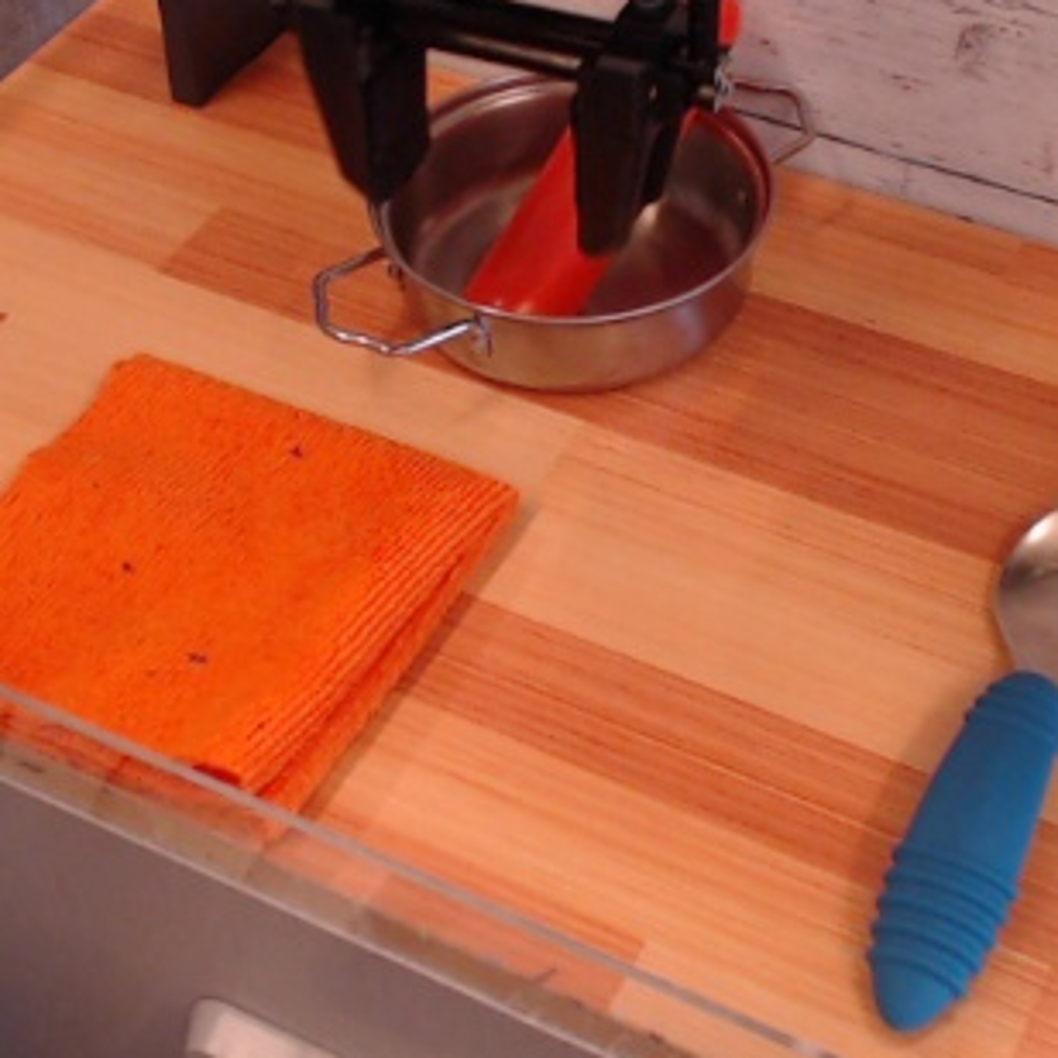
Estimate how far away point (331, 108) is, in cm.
44.4
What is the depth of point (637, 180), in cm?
42.4
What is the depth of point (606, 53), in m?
0.407
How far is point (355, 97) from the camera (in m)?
0.439
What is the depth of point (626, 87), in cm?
40.8
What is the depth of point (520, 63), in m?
0.427
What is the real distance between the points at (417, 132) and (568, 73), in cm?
5.8
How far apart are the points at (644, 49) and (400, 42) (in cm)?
5.9
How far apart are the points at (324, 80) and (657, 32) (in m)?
0.076
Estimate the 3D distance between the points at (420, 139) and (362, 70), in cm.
3.7
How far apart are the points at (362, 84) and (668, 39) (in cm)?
6.9
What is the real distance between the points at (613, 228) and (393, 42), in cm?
6.4
